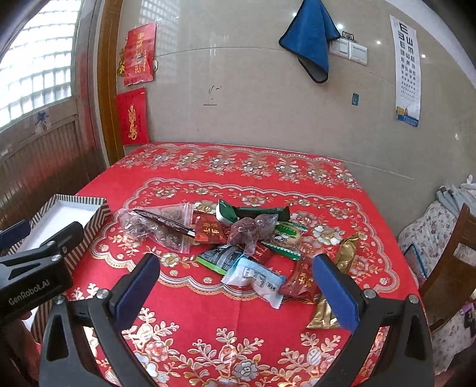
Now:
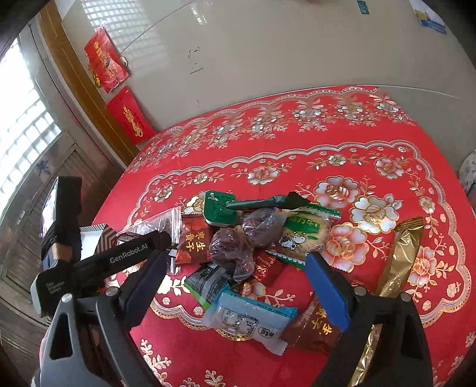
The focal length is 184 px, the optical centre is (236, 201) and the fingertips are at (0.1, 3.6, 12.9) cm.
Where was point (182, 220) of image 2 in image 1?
[193, 214]
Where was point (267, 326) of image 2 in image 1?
[271, 282]
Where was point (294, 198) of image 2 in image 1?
[285, 213]
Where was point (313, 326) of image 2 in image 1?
[300, 282]
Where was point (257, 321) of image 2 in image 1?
[265, 277]
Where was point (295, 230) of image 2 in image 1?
[282, 231]
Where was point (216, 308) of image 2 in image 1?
[236, 268]
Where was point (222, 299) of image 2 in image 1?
[242, 262]
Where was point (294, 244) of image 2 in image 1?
[282, 238]
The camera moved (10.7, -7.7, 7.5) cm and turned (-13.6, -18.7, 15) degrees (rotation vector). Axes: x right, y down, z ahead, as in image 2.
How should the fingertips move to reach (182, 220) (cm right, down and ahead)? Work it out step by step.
In image 1: (193, 214)
Lens distortion: small
Corrected for the turn = (193, 214) rotated by (13.6, 18.7, -15) degrees = (252, 173)
Parallax in x = 252 - 182 = 70 px
Pixels from centre = 252 - 236 = 16 px
Depth = (focal length * move right - pixels from centre * move ahead) / parallax = (184 * 10.7 - 16 * 7.5) / 70 = (1968.8 - 120) / 70 = 1848.8 / 70 = 26.4 cm
Right of the camera ~ -8.0 cm
Down from the camera ~ 2.9 cm
From the fingertips = (right, down, depth) - fingertips = (-8.0, 2.9, 26.4) - (0.1, 3.6, 12.9) = (-8.1, -0.7, 13.5) cm
Would the fingertips close on that exact spot? no
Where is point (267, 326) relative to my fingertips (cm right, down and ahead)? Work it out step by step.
In image 1: (271, 282)
Lens distortion: too large to triangulate
Depth ~ 12.9 cm
Right of the camera ~ 2.6 cm
Down from the camera ~ 10.7 cm
From the fingertips = (right, down, depth) - fingertips = (2.6, 10.7, 12.9) - (0.1, 3.6, 12.9) = (2.5, 7.1, 0.0) cm
Would the fingertips close on that exact spot? no
